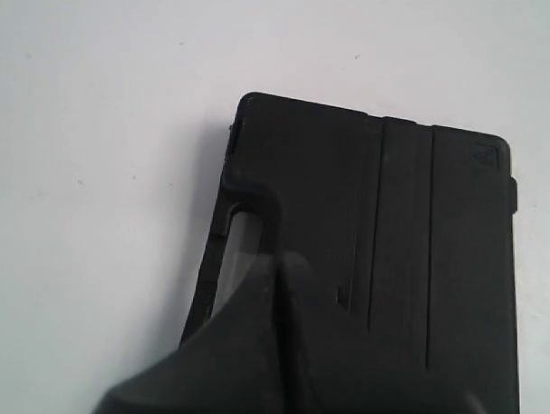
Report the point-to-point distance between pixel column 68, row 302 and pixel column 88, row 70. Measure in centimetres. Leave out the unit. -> 20.4
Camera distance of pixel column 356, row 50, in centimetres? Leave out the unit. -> 42.9
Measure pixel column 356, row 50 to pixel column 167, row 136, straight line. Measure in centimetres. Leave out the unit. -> 20.0
